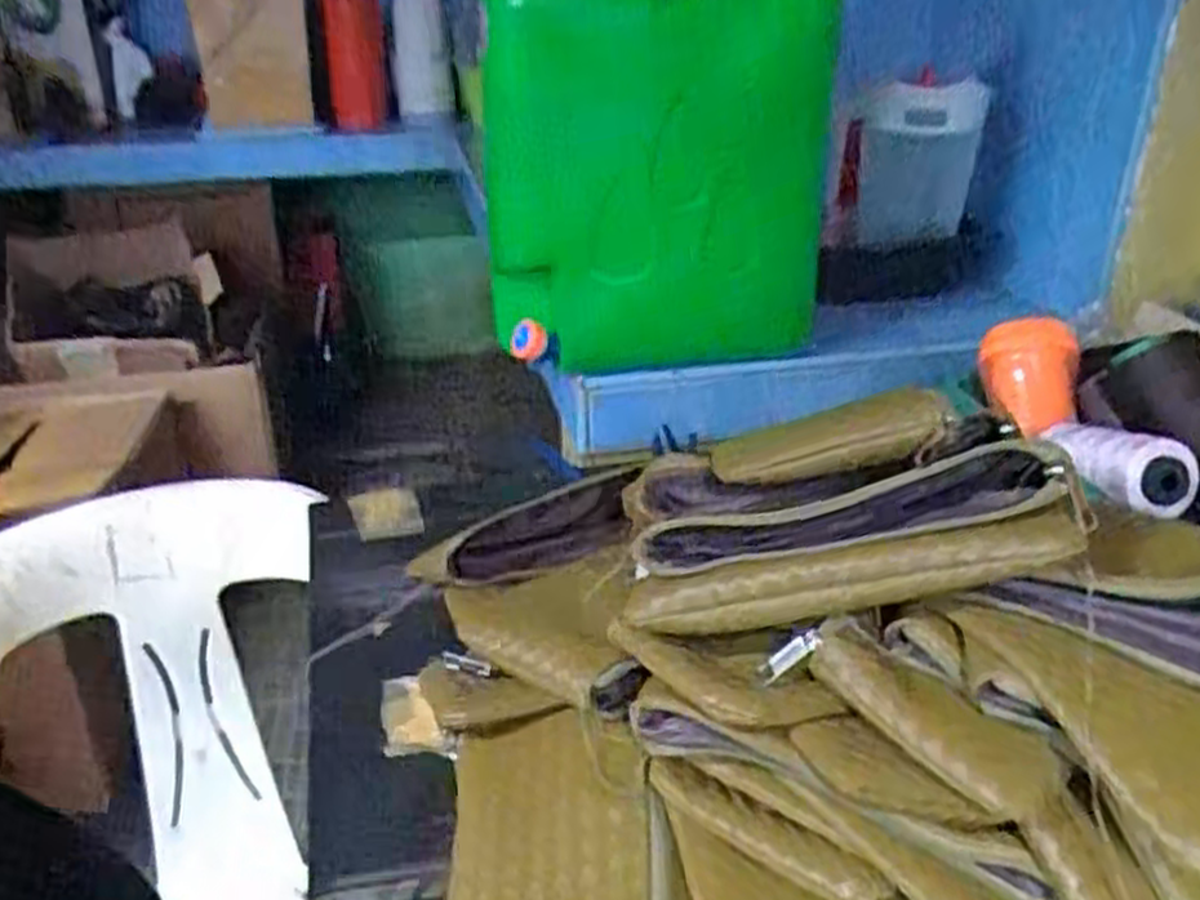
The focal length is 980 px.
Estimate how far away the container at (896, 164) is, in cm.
114.6
